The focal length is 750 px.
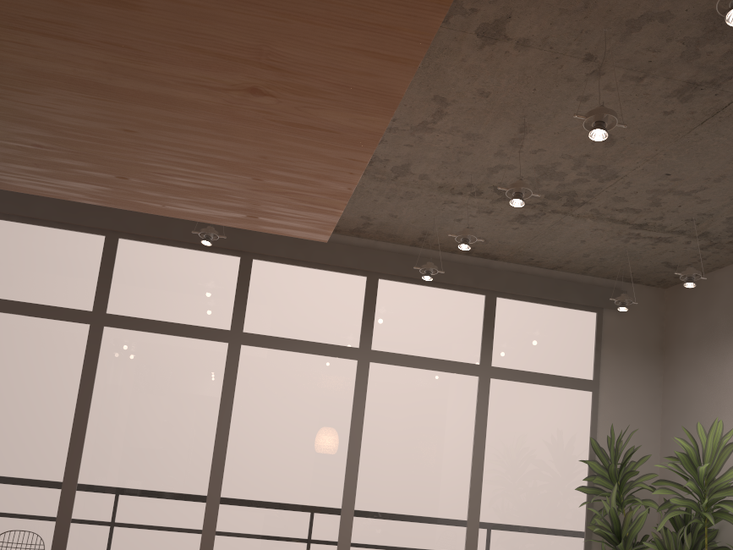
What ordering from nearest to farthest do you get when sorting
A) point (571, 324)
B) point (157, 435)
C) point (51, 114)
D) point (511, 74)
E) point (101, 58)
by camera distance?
point (101, 58) < point (51, 114) < point (511, 74) < point (157, 435) < point (571, 324)

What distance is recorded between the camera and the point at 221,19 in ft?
6.44

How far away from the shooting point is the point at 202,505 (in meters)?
5.42

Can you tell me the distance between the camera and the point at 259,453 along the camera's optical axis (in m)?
5.59

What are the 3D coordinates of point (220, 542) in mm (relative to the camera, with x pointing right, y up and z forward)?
(-1084, -1976, 5383)

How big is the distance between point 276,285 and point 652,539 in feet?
12.3

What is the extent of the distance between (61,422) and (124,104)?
142 inches

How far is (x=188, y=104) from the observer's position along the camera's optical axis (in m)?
2.44

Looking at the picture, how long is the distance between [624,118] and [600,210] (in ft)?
4.20

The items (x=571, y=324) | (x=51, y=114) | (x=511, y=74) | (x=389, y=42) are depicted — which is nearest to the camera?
(x=389, y=42)

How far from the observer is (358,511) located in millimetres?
5630

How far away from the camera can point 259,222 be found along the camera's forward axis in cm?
352

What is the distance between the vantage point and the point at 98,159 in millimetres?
2981

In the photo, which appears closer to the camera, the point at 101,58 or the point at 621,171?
the point at 101,58

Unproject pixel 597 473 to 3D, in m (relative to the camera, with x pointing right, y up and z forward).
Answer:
(1.77, -1.52, 5.59)

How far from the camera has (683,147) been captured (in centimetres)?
403

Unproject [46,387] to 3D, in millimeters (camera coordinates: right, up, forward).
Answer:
(-2325, -816, 5410)

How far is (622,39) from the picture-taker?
10.4 ft

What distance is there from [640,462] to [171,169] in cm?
425

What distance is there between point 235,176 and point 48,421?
10.8ft

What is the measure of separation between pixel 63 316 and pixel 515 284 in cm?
358

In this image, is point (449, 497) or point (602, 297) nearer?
point (449, 497)

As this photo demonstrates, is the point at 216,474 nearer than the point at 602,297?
Yes
